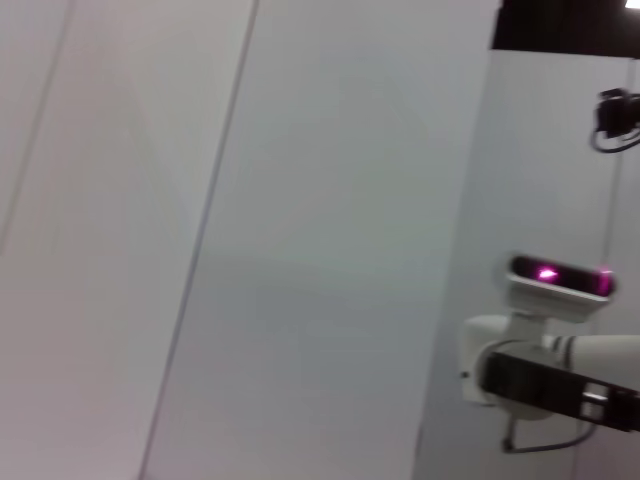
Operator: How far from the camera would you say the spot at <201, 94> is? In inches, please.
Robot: 36.0 inches
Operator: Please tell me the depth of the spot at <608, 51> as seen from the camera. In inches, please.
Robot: 92.1 inches
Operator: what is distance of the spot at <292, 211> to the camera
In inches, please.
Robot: 37.1 inches
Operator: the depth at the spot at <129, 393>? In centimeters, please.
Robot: 85.7 centimeters
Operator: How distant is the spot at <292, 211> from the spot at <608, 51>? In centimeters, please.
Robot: 193.5 centimeters
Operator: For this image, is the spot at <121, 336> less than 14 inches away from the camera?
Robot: no
